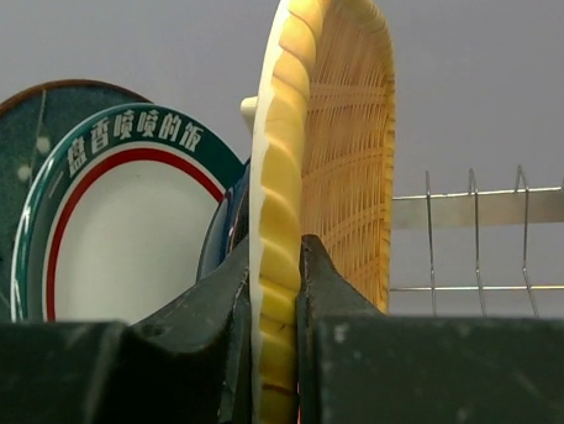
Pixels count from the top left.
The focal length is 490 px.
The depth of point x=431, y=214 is 33.8 centimetres.
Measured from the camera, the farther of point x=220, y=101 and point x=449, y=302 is point x=449, y=302.
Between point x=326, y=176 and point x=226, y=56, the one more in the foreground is point x=326, y=176.
